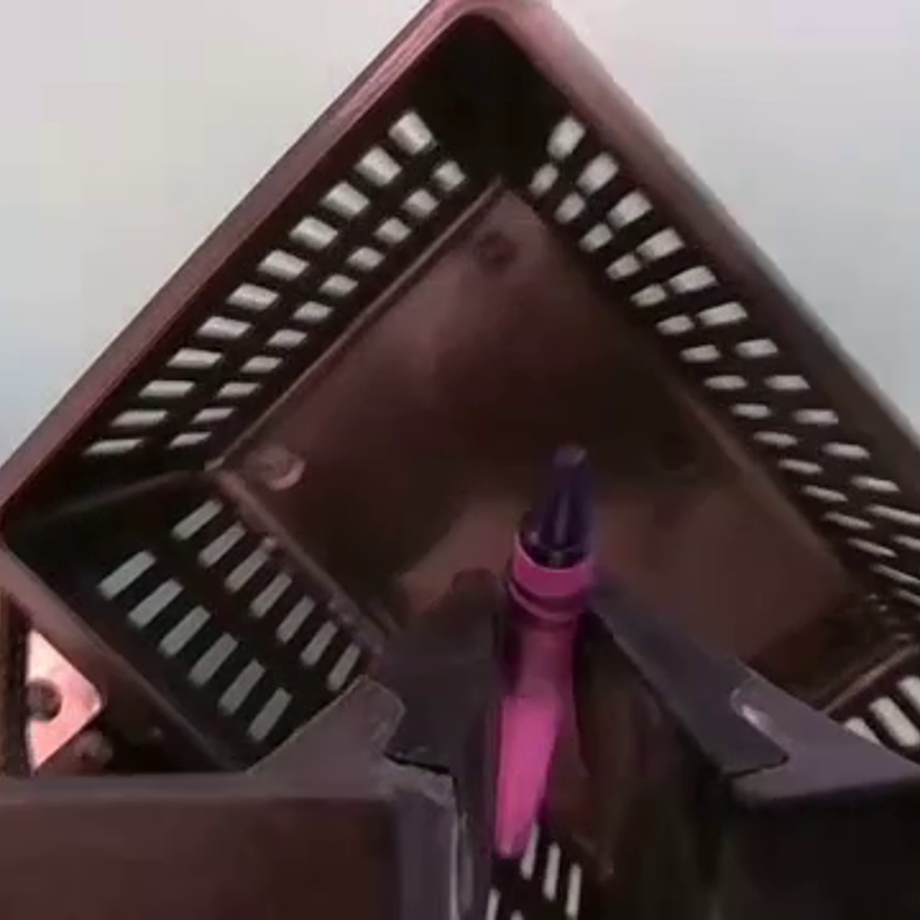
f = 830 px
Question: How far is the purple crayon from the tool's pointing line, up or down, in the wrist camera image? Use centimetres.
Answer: In the tool frame, the up-or-down offset from the tool line to the purple crayon is 1.1 cm up.

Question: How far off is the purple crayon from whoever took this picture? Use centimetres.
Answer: The camera is separated from the purple crayon by 9.4 cm.

